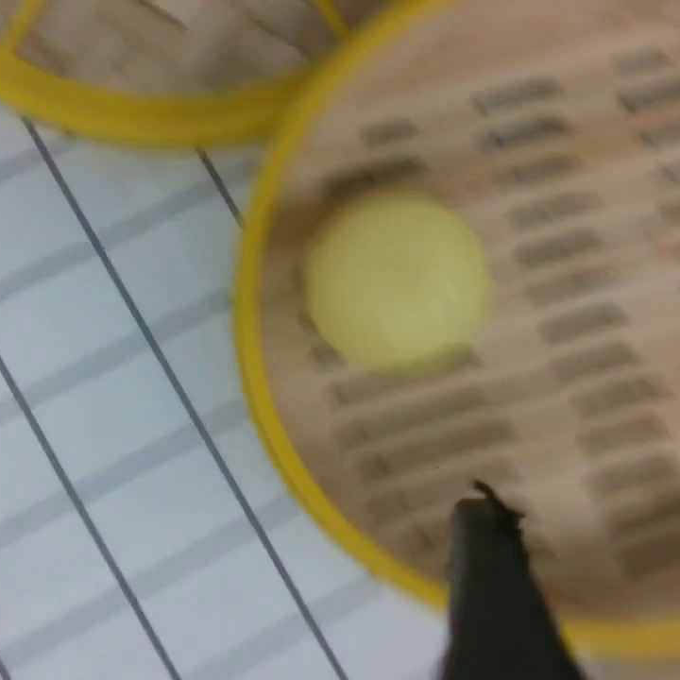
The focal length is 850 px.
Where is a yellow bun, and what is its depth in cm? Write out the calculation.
Pixel: (396, 272)
Endpoints: (389, 192), (405, 364)
Apparent span = √((405 - 389)² + (364 - 192)²) = 173 px
Actual span ≈ 5.2 cm
Depth = focal length · actual span / apparent span = 850 · 5.2 / 173 = 25.5 cm
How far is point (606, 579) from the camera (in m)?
0.254
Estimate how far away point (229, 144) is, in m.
0.289
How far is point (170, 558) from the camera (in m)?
0.287
